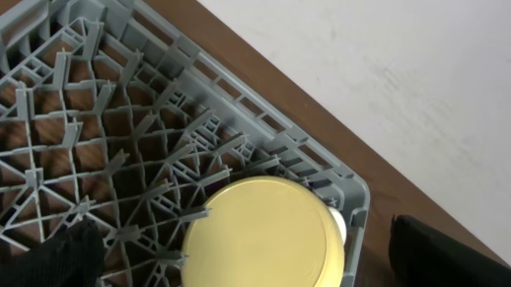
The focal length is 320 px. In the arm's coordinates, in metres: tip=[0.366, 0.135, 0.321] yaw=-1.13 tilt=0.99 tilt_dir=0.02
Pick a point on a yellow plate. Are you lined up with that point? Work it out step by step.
Yellow plate: at (262, 249)
Going straight down, the gripper lands at: (84, 251)
Gap right in the image: about 0.156 m
Gap up in the image: about 0.004 m
Image right, in the arm's axes = (cos(yaw), sin(yaw)) = (cos(-1.13), sin(-1.13)) = (0.427, -0.904)
Image up, in the arm's axes = (-sin(yaw), cos(yaw)) = (0.904, 0.427)
Move = gap right * image right + gap up * image up = 0.156 * (0.427, -0.904) + 0.004 * (0.904, 0.427) = (0.070, -0.139) m
Target = tip + move = (0.366, 0.135) + (0.070, -0.139) = (0.436, -0.004) m
Distance to move = sqrt(0.070^2 + (-0.139)^2) = 0.156 m
Lined up (within 0.02 m)? 0.156 >= 0.02, so no
